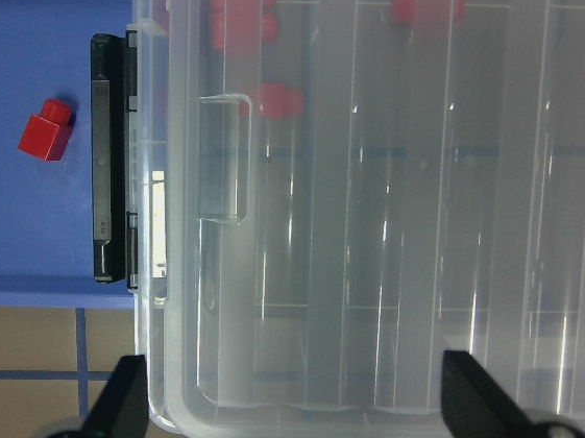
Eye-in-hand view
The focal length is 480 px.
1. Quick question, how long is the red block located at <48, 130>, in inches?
About 2.3 in
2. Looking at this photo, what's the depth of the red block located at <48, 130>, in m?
About 0.454 m
